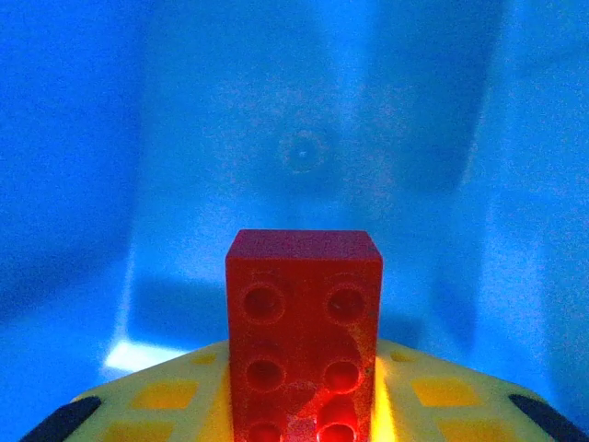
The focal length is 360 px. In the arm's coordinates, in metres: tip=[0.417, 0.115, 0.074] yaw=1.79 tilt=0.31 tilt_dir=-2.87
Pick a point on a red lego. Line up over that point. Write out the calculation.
Red lego: pixel (304, 322)
Where the gripper would land: (301, 358)
Gap right in the picture ≈ 0.001 m
Gap up in the picture ≈ 0.016 m
Picture right, in the arm's axes = (cos(yaw), sin(yaw)) = (cos(1.79), sin(1.79)) = (-0.217, 0.976)
Picture up, in the arm's axes = (-sin(yaw), cos(yaw)) = (-0.976, -0.217)
Move = gap right × picture right + gap up × picture up = 0.001 × (-0.217, 0.976) + 0.016 × (-0.976, -0.217) = (-0.016, -0.002) m
New position = tip + move = (0.417, 0.115) + (-0.016, -0.002) = (0.401, 0.113) m
Distance to move = √((-0.016)² + (-0.002)²) = 0.016 m
Already lined up (within 0.02 m)? 0.016 < 0.02, so yes
